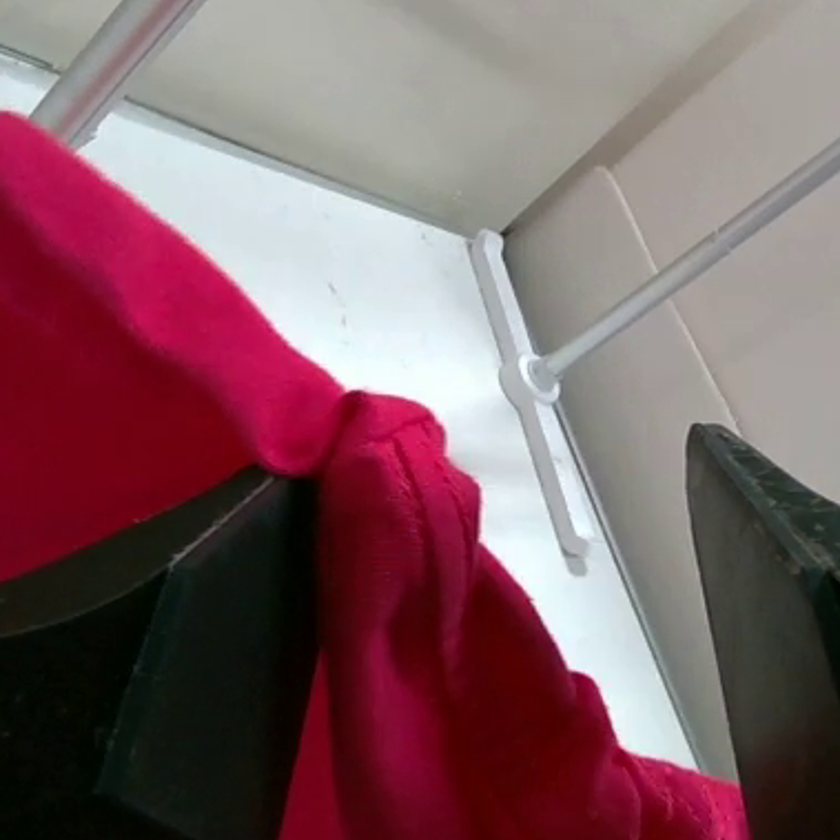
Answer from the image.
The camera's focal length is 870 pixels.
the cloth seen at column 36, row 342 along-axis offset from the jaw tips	0.007 m.
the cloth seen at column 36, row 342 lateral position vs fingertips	0.076 m to the left.
